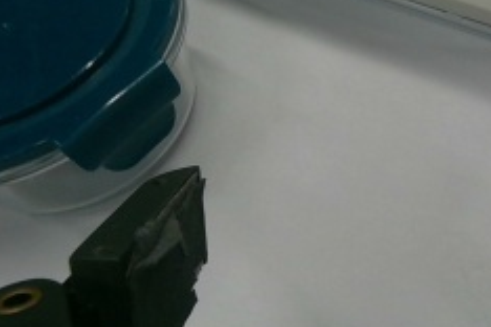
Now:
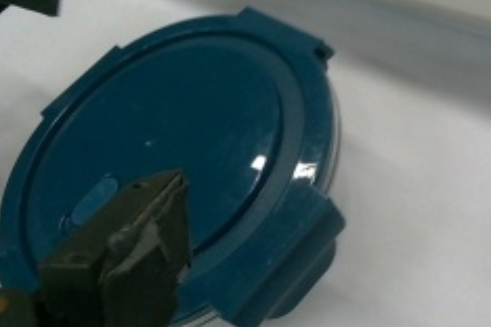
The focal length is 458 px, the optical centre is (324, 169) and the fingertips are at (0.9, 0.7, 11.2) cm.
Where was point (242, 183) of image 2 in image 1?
[91, 50]
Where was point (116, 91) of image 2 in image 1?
out of view
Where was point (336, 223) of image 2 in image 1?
[172, 87]
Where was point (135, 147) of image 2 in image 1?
out of view
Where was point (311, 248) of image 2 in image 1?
[149, 105]
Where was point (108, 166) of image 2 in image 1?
out of view
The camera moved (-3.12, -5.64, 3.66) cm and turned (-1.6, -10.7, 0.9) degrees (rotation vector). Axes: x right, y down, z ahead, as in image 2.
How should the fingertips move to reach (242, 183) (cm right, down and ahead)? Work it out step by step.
In image 1: (91, 50)
Lens distortion: small
With the camera's turn undone = (91, 50) rotated by (1.6, 10.7, -0.9) degrees = (187, 48)
Parallax in y = 48 - 183 = -135 px
Pixels from centre = 48 - 169 = -121 px
Depth = (focal length · move down - pixels from centre · move ahead) / parallax = (458 · (-5.64) - (-121) · 3.66) / (-135) = (-2583.12 - (-442.86)) / (-135) = -2140.26 / (-135) = 15.9 cm
Right of the camera = (x - centre x) · depth / focal length = (242 - 324) · 15.9 / 458 = -2.8 cm
Down from the camera = (y - centre y) · depth / focal length = (183 - 169) · 15.9 / 458 = 0.5 cm
Offset = (right, down, depth) - fingertips = (-2.8, 0.5, 15.9) - (0.9, 0.7, 11.2) = (-3.7, -0.2, 4.7) cm
Is that point where the fingertips would close? no
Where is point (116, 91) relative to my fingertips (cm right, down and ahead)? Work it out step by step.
In image 1: out of view, so can't triangulate
Estimated depth ≈ 20.4 cm
Right of the camera = (x - centre x) · depth / focal length = (116 - 324) · 20.4 / 458 = -9.3 cm
Down from the camera = (y - centre y) · depth / focal length = (91 - 169) · 20.4 / 458 = -3.5 cm
Offset = (right, down, depth) - fingertips = (-9.3, -3.5, 20.4) - (0.9, 0.7, 11.2) = (-10.2, -4.2, 9.2) cm
Is that point where the fingertips would close? no
